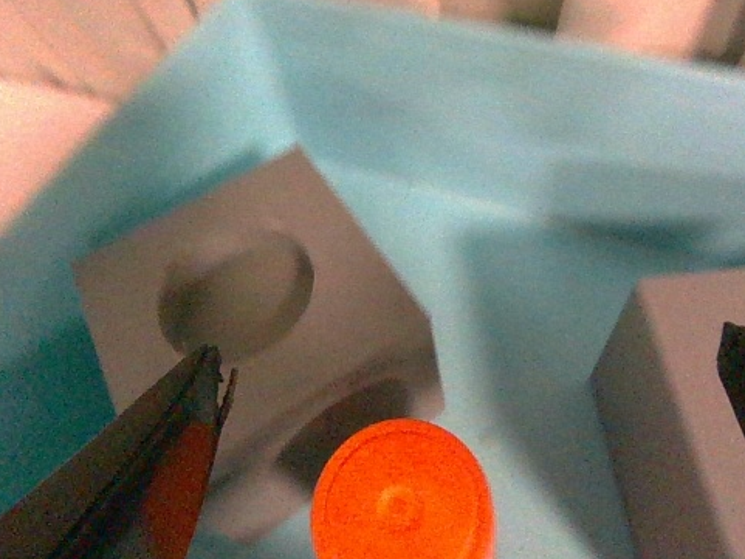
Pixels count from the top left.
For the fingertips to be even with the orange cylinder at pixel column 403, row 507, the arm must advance 0.018 metres.
